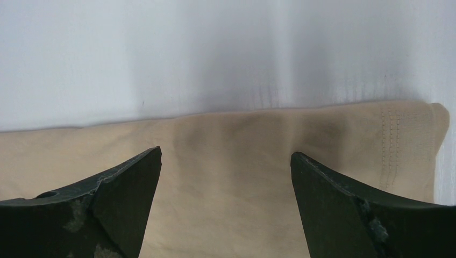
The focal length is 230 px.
Input: What is the Euclidean distance from the gripper fingertips to the tan cloth at (225,213)?
Output: 0.061 meters
